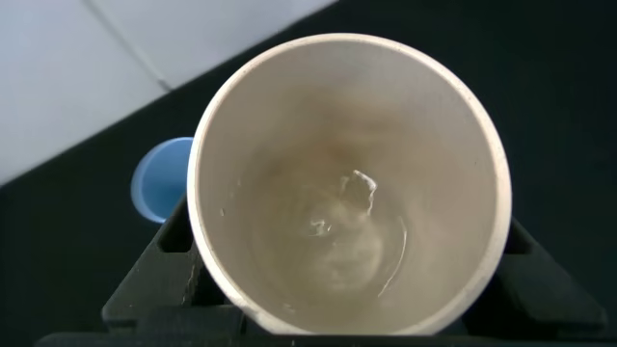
Q: For this photo, is the spot at pixel column 453, row 201 or the spot at pixel column 342, row 28 closer to the camera?
A: The spot at pixel column 453, row 201
Q: If I drew a straight line from the spot at pixel column 301, row 262 to the spot at pixel column 173, row 322, how long would it be? A rough figure will do.
A: 68 mm
Q: At what distance from the camera does the spot at pixel column 116, row 25 appear? A rough figure will do.
A: 333 mm
Q: what is the distance from camera to the spot at pixel column 333, row 304 minus the distance to the spot at pixel column 173, row 322
A rough figure will do.
A: 55 mm
Q: depth of the spot at pixel column 355, row 274
A rough figure will do.
A: 120 mm
Q: How much distance separates the camera from the spot at pixel column 301, row 262? A rough figure will do.
A: 124 mm
